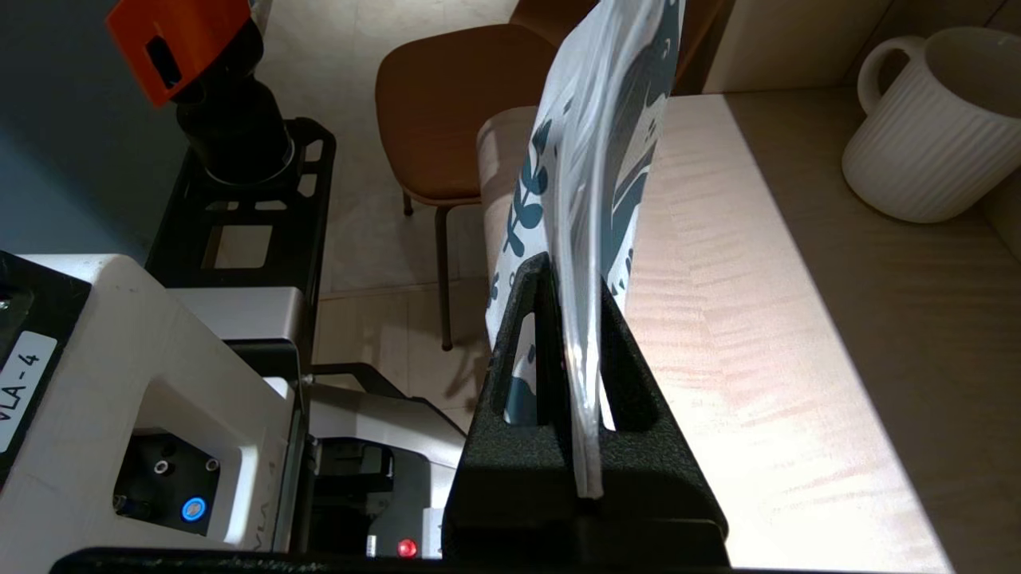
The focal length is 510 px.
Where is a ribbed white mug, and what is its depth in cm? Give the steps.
Pixel: (929, 128)
Edges: (931, 35), (931, 222)
Size in the image = 222 − 35 = 187 px
Real size ≈ 12.4 cm
Depth = focal length × real size / size in the image = 510 × 12.4 / 187 = 33.8 cm
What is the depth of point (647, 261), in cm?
35.3
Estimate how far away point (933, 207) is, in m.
0.351
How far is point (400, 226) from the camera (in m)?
1.394
